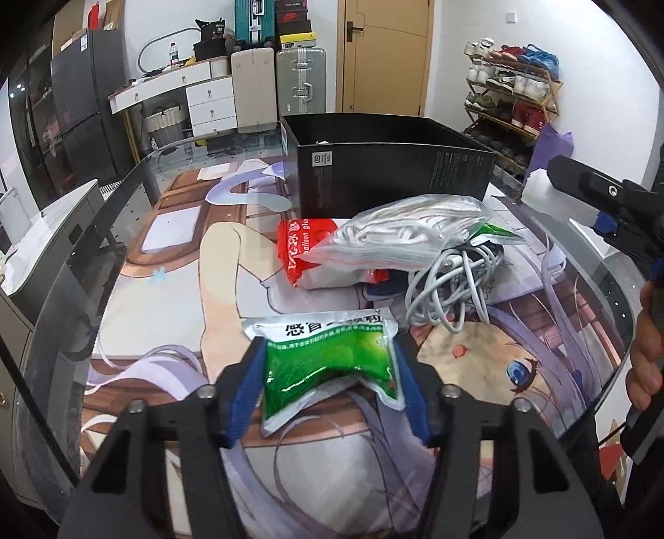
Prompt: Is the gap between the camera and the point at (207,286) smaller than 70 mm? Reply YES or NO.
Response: NO

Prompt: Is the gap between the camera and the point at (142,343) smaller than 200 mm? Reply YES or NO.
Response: YES

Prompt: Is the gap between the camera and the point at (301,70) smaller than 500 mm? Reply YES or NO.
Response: NO

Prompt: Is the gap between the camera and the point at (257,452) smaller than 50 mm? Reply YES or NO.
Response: NO

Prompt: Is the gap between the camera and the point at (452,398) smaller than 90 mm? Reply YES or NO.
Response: YES

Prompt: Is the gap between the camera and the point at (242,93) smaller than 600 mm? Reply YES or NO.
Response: NO

